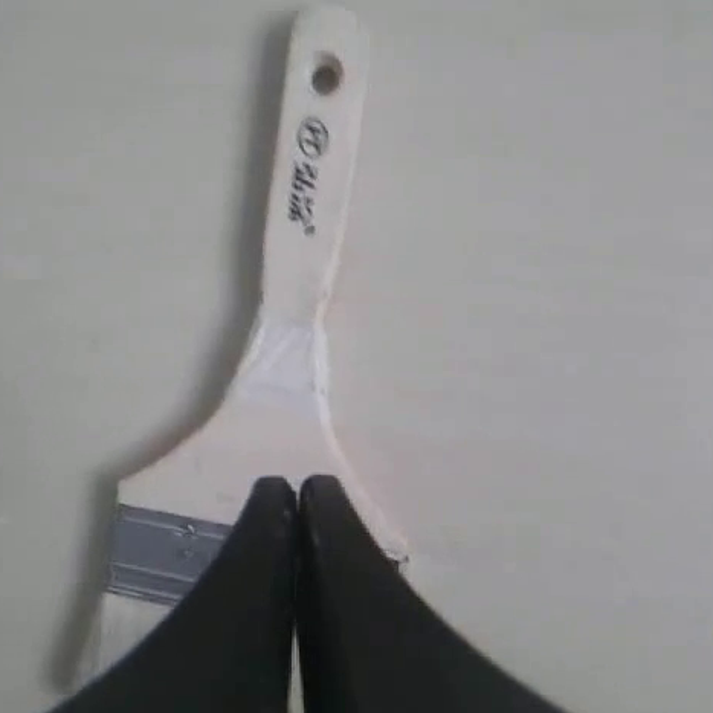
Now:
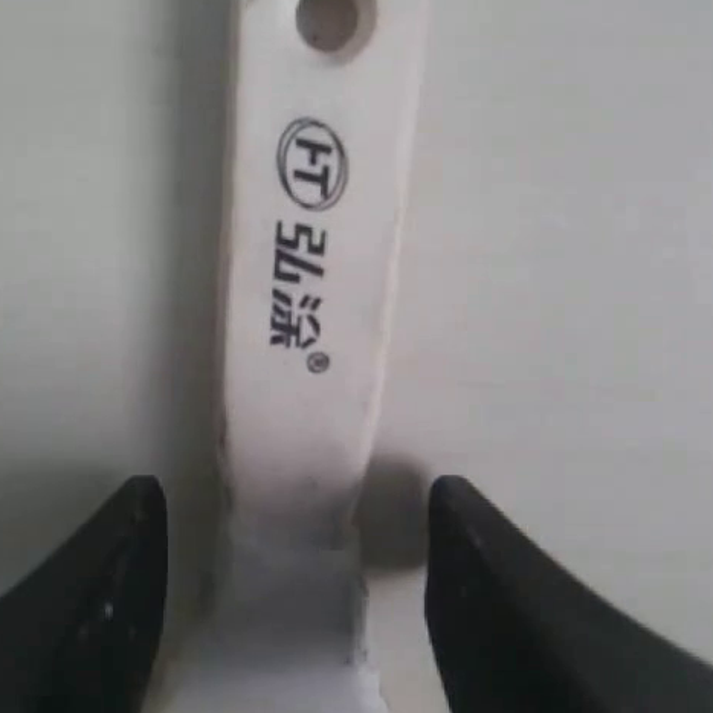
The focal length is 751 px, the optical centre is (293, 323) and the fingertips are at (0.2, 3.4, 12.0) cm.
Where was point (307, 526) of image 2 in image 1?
[297, 315]
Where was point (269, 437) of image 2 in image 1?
[282, 264]
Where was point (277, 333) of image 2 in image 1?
[291, 214]
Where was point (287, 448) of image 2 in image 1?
[290, 270]
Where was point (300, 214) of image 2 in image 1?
[305, 159]
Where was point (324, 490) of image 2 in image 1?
[306, 297]
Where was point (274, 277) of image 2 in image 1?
[292, 187]
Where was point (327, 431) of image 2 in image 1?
[310, 265]
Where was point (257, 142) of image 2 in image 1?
[288, 126]
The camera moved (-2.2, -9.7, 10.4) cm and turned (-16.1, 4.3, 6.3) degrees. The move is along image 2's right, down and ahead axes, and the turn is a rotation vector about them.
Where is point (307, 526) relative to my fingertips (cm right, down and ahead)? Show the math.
Same point in image 1: (297, 315)
Lens distortion: small
With the camera's turn undone = (297, 315) rotated by (16.1, -4.3, -6.3) degrees = (226, 100)
Parallax in y = 100 - 526 = -426 px
Pixels from centre = 100 - 323 = -223 px
Depth = (focal length × move down - pixels from centre × move ahead) / parallax = (751 × (-9.7) - (-223) × 10.4) / (-426) = (-7284.7 - (-2319.2)) / (-426) = -4965.5 / (-426) = 11.7 cm
Right of the camera = (x - centre x) × depth / focal length = (307 - 293) × 11.7 / 751 = 0.2 cm
Down from the camera = (y - centre y) × depth / focal length = (526 - 323) × 11.7 / 751 = 3.2 cm
Offset = (right, down, depth) - fingertips = (0.2, 3.2, 11.7) - (0.2, 3.4, 12.0) = (0.0, -0.2, -0.3) cm
Between the fingers? yes
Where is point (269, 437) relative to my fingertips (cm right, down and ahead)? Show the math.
Same point in image 1: (282, 264)
Lens distortion: small
With the camera's turn undone = (282, 264) rotated by (16.1, -4.3, -6.3) degrees = (204, 45)
Parallax in y = 45 - 437 = -392 px
Pixels from centre = 45 - 323 = -278 px
Depth = (focal length × move down - pixels from centre × move ahead) / parallax = (751 × (-9.7) - (-278) × 10.4) / (-392) = (-7284.7 - (-2891.2)) / (-392) = -4393.5 / (-392) = 11.2 cm
Right of the camera = (x - centre x) × depth / focal length = (269 - 293) × 11.2 / 751 = -0.4 cm
Down from the camera = (y - centre y) × depth / focal length = (437 - 323) × 11.2 / 751 = 1.7 cm
Offset = (right, down, depth) - fingertips = (-0.4, 1.7, 11.2) - (0.2, 3.4, 12.0) = (-0.6, -1.7, -0.8) cm
Between the fingers? no
